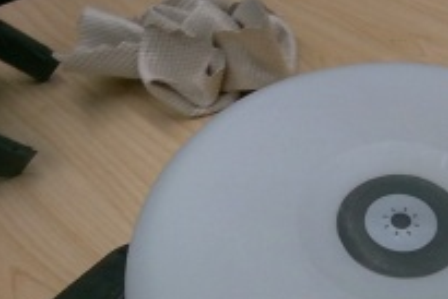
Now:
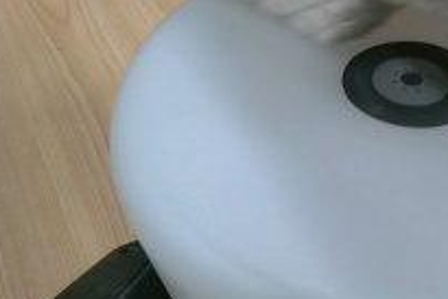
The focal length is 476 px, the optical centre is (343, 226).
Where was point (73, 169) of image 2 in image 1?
out of view
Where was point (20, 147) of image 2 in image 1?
out of view
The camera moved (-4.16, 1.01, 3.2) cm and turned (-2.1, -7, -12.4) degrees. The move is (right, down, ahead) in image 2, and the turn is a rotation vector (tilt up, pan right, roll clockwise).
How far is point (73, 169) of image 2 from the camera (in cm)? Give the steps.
Same point in image 1: out of view, so can't triangulate
Depth ~ 22.0 cm
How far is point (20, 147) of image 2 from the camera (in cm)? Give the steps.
Same point in image 1: out of view, so can't triangulate
Depth ~ 22.8 cm
